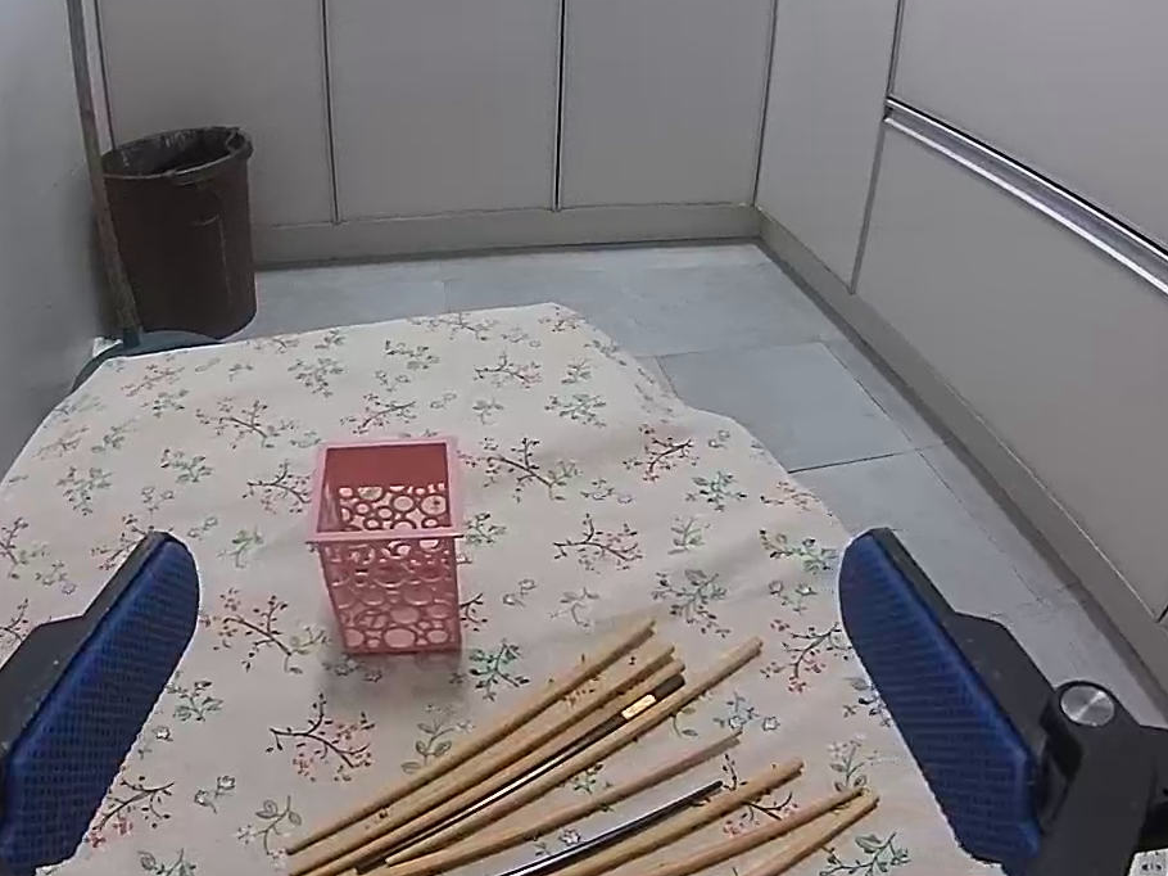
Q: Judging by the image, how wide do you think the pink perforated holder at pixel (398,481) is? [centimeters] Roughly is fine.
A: 7 centimeters
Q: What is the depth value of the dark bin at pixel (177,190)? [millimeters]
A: 1053 millimeters
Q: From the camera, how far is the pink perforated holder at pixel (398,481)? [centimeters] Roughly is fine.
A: 44 centimeters
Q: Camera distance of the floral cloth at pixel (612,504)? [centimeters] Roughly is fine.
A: 53 centimeters
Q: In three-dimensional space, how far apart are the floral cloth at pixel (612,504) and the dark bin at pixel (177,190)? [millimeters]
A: 827 millimeters
